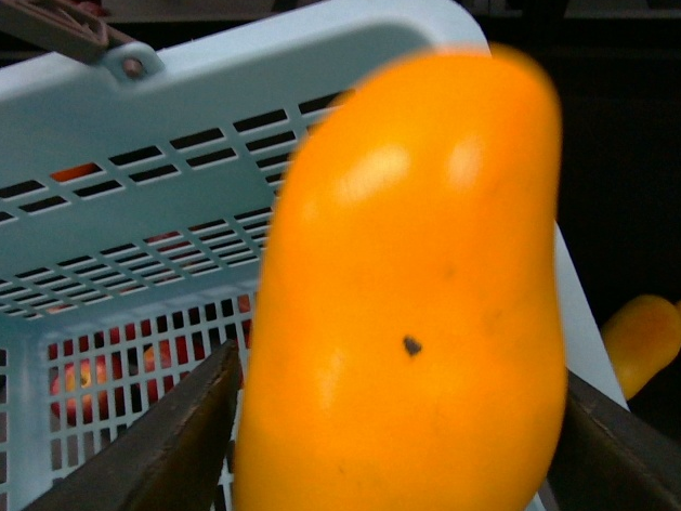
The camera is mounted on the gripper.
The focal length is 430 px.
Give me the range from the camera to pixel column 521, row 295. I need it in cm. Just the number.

7.0

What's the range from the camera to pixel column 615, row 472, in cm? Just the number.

6.9

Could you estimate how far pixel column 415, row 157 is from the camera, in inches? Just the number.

2.7

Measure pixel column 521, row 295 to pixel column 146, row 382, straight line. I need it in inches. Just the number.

13.2

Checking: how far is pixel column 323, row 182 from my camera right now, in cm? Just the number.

7.3

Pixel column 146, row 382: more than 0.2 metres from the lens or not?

Yes.

